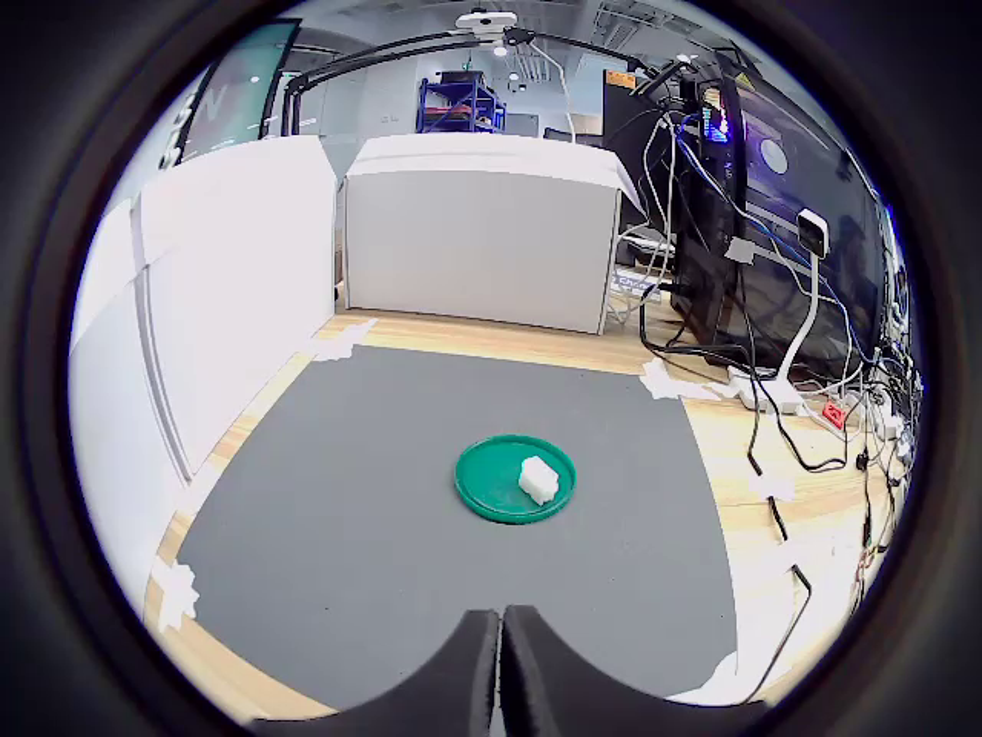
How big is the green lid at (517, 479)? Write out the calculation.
Actual size: about 8.4 cm
Edge pixels: (456, 479), (574, 479)
Apparent size = 574 - 456 = 118 px
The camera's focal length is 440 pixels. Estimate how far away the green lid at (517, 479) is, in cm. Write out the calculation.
Depth = focal length * actual size / apparent size = 440 * 8.4 / 118 = 31.3 cm
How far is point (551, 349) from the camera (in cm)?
48.4
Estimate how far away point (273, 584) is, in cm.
20.1
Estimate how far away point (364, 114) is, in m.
3.34
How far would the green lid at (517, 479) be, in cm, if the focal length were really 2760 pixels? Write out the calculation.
Depth = focal length * actual size / apparent size = 2760 * 8.4 / 118 = 196.5 cm
